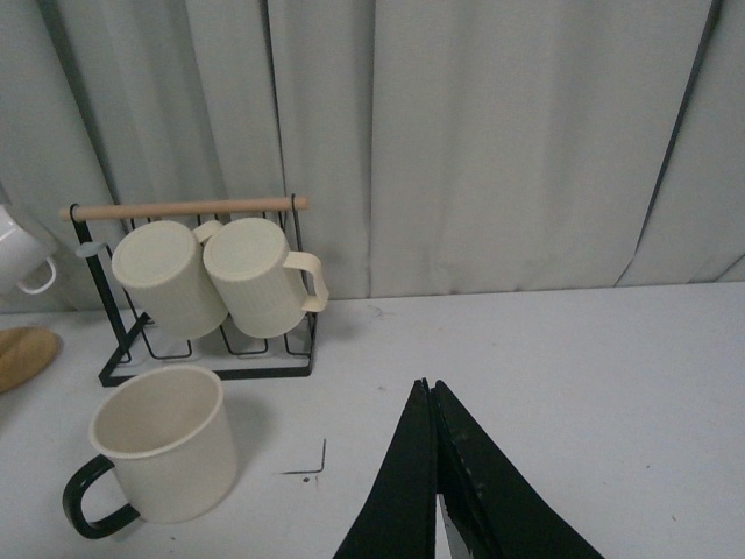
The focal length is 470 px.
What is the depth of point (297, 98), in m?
0.459
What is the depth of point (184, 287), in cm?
40.3
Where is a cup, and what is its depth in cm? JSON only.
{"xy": [164, 448], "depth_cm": 30.8}
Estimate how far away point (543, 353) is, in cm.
52.3
